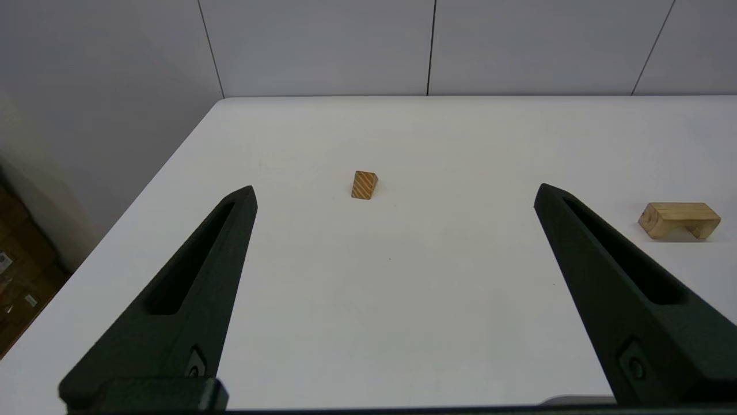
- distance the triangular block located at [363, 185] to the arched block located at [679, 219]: 34.5 cm
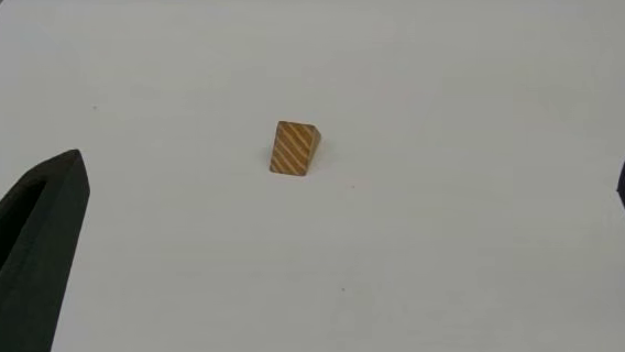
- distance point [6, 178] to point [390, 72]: 29.8 cm
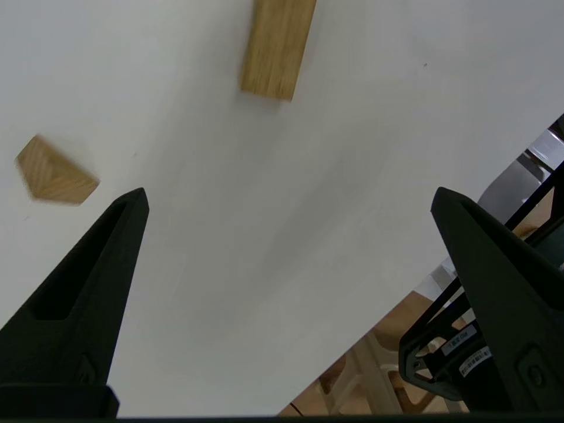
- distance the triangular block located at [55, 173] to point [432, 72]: 24.3 cm
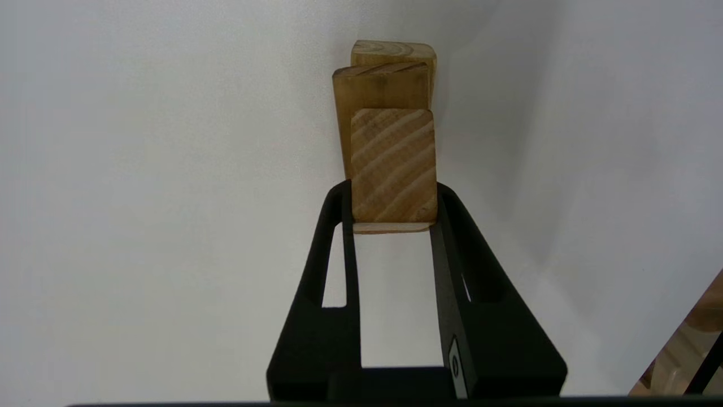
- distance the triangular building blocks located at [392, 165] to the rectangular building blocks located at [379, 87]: 2.3 cm
